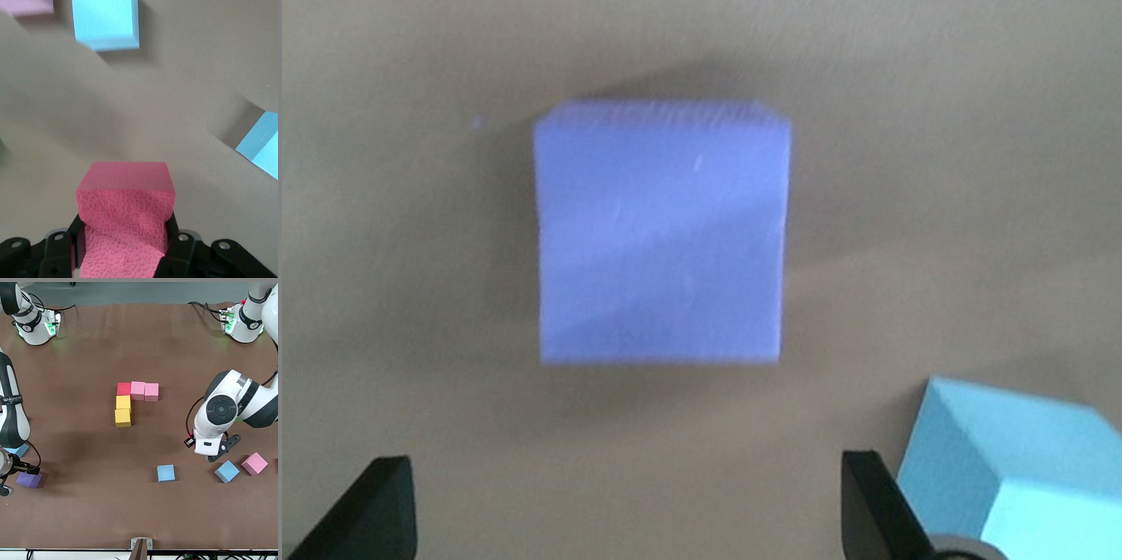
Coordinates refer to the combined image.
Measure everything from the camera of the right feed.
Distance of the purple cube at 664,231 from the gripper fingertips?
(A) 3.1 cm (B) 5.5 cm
(B)
